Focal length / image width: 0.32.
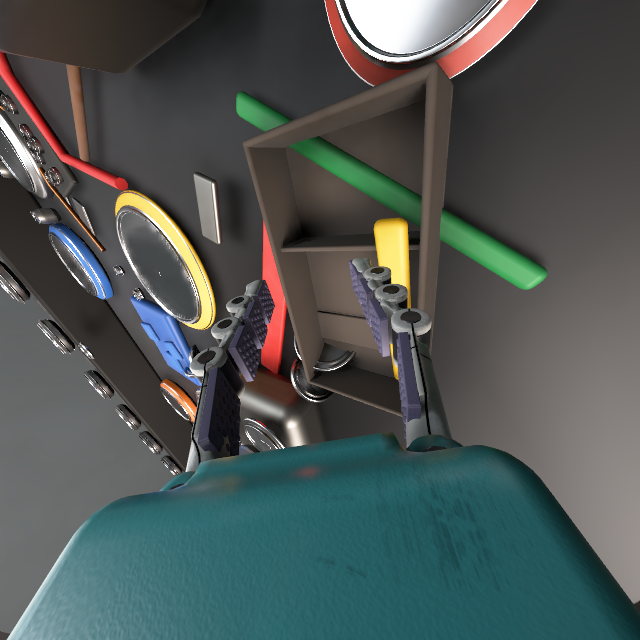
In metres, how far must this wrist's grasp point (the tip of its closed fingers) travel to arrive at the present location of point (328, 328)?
0.197

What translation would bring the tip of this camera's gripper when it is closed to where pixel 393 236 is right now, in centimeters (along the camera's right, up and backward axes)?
(6.0, 4.6, -2.1)

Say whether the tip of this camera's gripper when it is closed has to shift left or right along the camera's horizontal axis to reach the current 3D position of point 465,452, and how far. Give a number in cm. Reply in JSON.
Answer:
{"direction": "right", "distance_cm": 3.1}

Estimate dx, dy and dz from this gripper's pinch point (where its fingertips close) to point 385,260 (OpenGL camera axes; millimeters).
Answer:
(59, 33, -39)

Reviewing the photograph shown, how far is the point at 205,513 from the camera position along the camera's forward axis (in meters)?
0.038

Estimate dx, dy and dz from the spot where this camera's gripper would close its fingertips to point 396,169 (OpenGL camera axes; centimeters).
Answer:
(7.2, 11.6, -5.3)

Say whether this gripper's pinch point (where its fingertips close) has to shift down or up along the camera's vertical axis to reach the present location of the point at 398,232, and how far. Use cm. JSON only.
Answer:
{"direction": "up", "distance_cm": 4.8}

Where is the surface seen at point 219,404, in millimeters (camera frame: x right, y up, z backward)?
(-35, -30, -81)

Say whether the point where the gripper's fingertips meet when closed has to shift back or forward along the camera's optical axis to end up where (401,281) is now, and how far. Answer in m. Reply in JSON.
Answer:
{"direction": "forward", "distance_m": 0.047}

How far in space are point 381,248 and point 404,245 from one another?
1.7cm

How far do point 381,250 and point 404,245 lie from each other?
18 millimetres

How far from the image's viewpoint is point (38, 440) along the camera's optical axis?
112.7 centimetres

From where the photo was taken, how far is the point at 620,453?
22.8 cm

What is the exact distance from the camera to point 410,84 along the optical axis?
0.133 metres

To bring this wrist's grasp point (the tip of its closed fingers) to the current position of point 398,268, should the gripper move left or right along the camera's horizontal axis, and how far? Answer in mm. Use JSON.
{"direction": "right", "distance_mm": 69}

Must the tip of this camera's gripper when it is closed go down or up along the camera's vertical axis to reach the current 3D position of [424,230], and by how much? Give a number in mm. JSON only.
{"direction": "up", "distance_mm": 48}

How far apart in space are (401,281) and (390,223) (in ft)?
0.164

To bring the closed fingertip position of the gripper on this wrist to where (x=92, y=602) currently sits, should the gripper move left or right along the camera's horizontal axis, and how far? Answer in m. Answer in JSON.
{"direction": "left", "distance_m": 0.026}

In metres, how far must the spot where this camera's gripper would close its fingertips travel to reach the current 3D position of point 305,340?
0.182

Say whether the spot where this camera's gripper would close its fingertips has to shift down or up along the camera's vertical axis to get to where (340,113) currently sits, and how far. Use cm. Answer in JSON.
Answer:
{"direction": "up", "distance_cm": 12.8}
